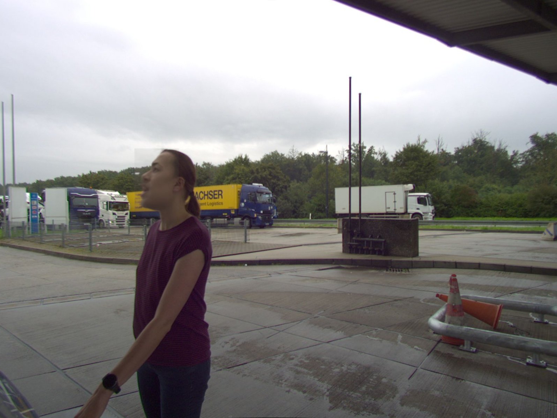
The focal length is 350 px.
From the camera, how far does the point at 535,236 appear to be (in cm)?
1887

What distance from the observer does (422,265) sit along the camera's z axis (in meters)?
8.96

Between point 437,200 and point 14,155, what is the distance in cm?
4056

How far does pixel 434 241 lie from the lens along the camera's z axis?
16.7 metres

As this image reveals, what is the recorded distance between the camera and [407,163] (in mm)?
43474

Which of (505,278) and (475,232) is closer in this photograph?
(505,278)

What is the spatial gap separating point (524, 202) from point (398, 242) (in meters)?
36.6

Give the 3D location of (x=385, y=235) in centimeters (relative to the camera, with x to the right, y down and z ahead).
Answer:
(305, 73, 994)

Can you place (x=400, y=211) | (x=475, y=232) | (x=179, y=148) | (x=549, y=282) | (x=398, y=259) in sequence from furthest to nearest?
1. (x=400, y=211)
2. (x=475, y=232)
3. (x=398, y=259)
4. (x=549, y=282)
5. (x=179, y=148)

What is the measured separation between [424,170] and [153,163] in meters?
45.1

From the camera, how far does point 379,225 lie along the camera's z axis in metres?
9.94

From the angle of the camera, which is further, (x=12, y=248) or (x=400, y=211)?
(x=400, y=211)

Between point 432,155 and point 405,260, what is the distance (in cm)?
3961

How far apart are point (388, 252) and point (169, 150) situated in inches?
371

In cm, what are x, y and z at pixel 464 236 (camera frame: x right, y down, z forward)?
(1030, 147, 1934)

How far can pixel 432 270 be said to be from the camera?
8.62 metres

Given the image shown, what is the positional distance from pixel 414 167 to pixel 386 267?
120 ft

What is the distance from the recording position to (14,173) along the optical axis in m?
25.0

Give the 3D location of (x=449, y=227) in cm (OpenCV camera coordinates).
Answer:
(1231, 128, 2526)

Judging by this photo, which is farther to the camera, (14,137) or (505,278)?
(14,137)

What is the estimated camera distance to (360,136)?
33.5 feet

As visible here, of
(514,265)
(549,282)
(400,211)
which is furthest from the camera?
(400,211)

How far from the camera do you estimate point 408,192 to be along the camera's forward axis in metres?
37.1
